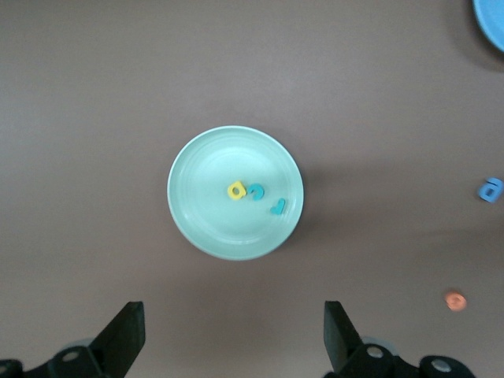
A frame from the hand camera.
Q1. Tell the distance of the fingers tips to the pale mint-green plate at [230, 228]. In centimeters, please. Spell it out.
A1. thirty-one centimetres

